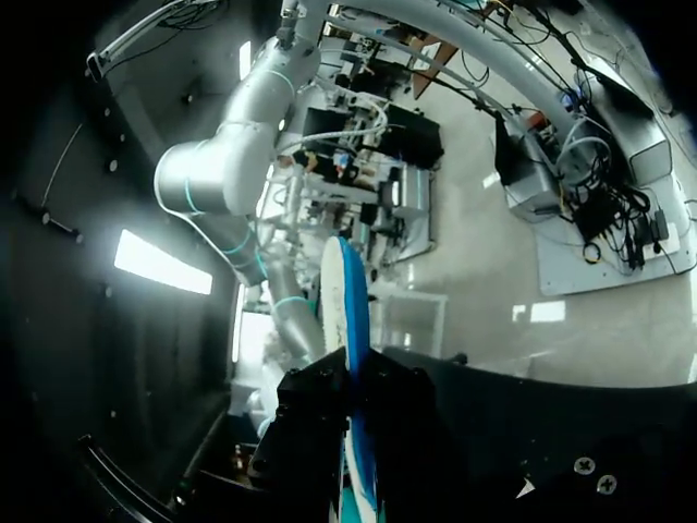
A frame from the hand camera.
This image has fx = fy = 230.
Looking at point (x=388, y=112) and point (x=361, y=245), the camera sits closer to point (x=388, y=112).
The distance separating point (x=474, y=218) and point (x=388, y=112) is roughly 1.25 m.
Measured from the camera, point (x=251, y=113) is 0.27 m away.
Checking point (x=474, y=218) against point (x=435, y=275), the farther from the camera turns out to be point (x=435, y=275).
